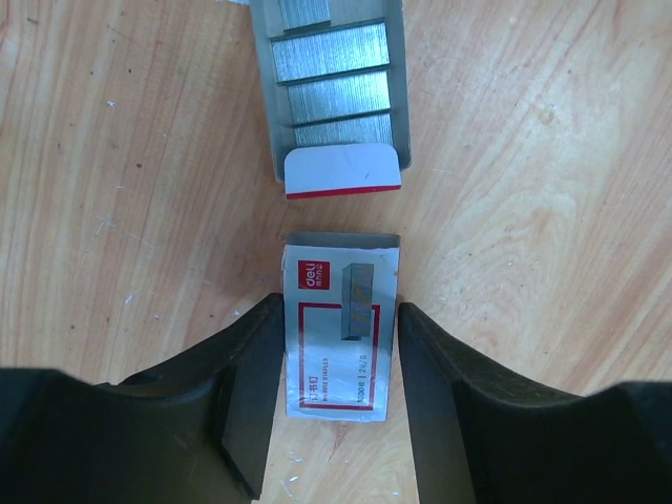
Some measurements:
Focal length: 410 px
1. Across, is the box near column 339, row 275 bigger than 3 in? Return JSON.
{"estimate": false}
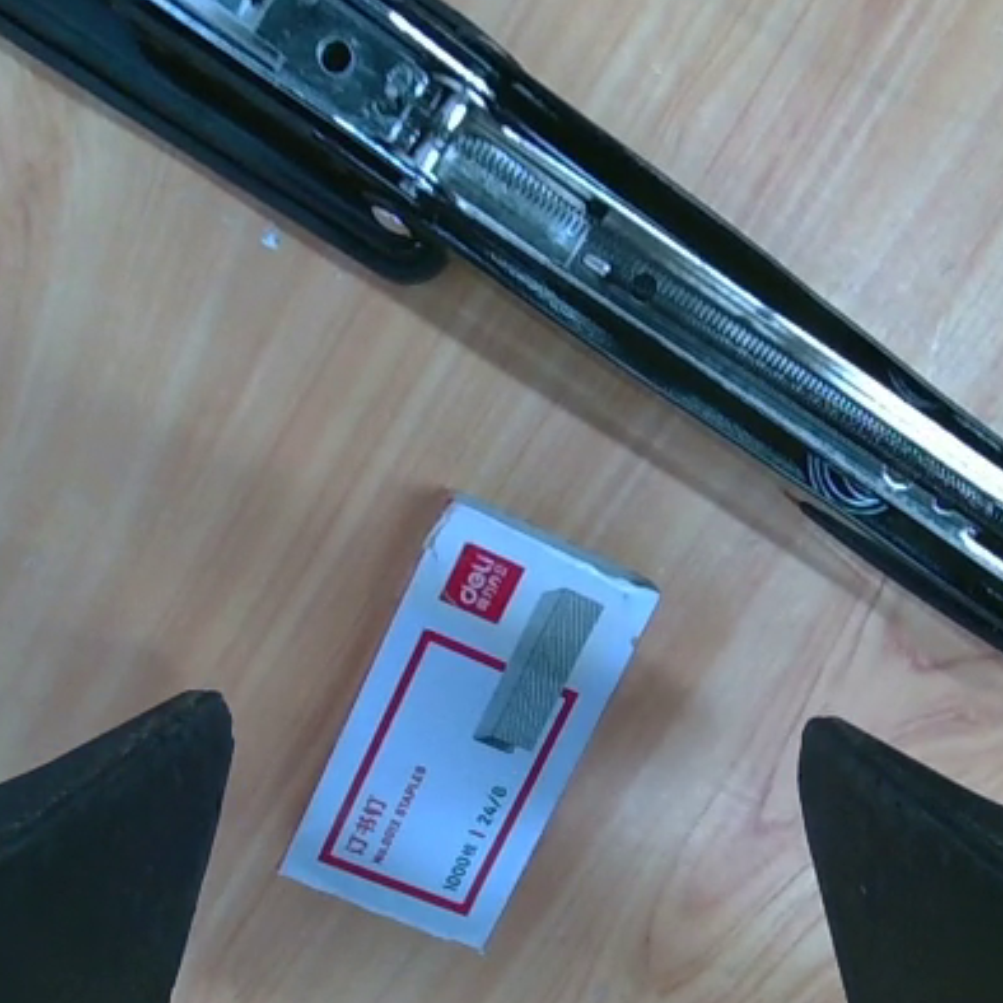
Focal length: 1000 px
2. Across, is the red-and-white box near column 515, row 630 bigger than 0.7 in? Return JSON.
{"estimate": true}
